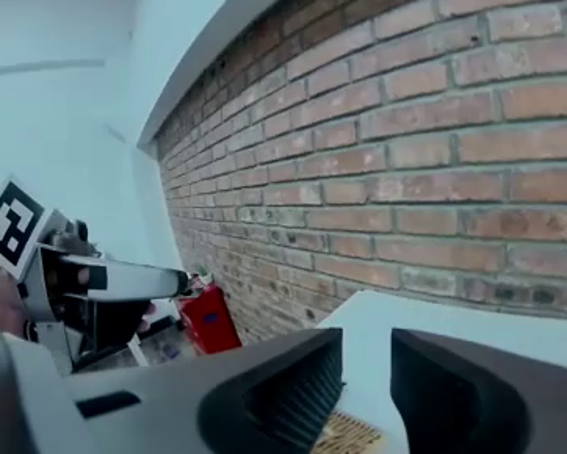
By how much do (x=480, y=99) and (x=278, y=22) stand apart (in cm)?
51.5

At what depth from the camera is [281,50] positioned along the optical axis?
0.500m

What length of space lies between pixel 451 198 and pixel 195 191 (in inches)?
43.40

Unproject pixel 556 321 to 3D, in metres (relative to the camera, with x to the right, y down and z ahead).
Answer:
(0.375, 0.153, 0.181)

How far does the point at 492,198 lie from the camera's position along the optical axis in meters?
0.237

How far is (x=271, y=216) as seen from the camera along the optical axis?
0.679 meters

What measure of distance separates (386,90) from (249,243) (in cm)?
63.5

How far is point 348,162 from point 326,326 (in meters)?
0.304

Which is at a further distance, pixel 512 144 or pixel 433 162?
pixel 433 162

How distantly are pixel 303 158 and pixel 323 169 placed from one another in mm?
67

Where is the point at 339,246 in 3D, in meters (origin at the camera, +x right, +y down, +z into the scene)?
(0.117, 0.043, 0.501)

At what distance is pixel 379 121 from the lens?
0.351 metres

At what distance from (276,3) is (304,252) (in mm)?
638

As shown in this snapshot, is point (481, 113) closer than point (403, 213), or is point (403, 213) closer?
point (481, 113)

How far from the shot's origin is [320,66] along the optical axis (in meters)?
0.422

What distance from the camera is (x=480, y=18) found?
0.586 feet

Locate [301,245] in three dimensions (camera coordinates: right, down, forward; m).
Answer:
(0.044, 0.046, 0.605)

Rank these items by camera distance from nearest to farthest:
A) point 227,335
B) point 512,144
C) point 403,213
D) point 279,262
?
1. point 512,144
2. point 403,213
3. point 279,262
4. point 227,335

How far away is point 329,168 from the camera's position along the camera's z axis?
466 mm

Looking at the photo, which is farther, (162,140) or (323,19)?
(162,140)

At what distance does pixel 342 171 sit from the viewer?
0.442m

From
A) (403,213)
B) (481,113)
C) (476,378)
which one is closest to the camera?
(476,378)

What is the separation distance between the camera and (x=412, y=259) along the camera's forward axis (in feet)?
1.201
